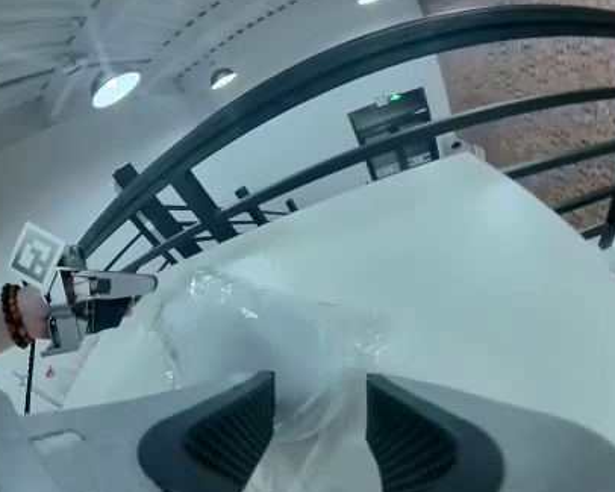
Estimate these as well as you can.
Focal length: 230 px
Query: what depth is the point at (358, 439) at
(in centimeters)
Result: 10.2cm.
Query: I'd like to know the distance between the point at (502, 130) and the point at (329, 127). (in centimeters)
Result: 390.9cm.
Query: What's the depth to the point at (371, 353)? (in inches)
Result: 5.6in.
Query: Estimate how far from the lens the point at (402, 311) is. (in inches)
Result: 6.2in.
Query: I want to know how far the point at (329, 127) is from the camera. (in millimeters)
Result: 5589mm.
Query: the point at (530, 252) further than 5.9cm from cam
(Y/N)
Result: Y.
